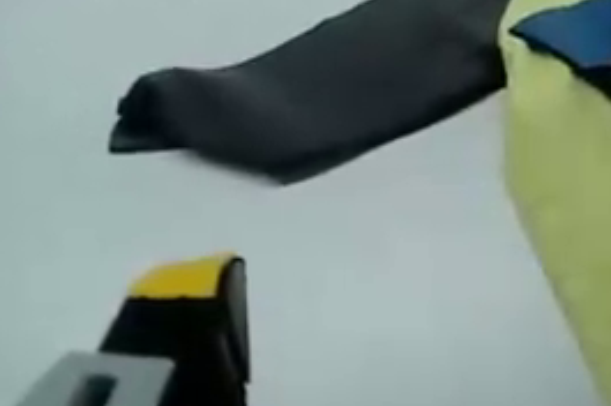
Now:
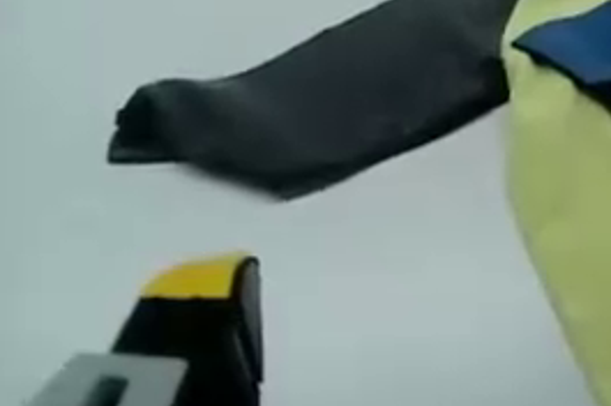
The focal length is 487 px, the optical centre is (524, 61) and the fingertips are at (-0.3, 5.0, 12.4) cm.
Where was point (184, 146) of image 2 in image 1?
[185, 134]
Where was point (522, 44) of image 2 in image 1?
[519, 31]
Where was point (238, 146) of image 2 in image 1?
[238, 133]
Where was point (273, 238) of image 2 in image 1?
[270, 224]
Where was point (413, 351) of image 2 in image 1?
[410, 335]
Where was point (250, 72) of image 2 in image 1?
[249, 62]
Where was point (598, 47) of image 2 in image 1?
[594, 34]
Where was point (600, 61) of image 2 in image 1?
[596, 47]
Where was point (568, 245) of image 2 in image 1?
[565, 227]
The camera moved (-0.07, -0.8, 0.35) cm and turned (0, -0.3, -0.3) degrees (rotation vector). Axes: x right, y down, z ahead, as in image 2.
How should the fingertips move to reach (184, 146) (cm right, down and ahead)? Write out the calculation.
Same point in image 1: (185, 134)
Lens distortion: too large to triangulate
Estimated depth: about 23.0 cm
Right of the camera: about -19.8 cm
Down from the camera: about 5.0 cm
Offset = (right, down, depth) - fingertips = (-19.8, 5.0, 23.0) - (-0.3, 5.0, 12.4) = (-19.5, 0.0, 10.6) cm
Between the fingers? no
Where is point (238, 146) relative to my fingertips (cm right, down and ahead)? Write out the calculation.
Same point in image 1: (238, 133)
Lens distortion: too large to triangulate
Estimated depth: about 23.4 cm
Right of the camera: about -15.9 cm
Down from the camera: about 4.7 cm
Offset = (right, down, depth) - fingertips = (-15.9, 4.7, 23.4) - (-0.3, 5.0, 12.4) = (-15.6, -0.3, 11.0) cm
Between the fingers? no
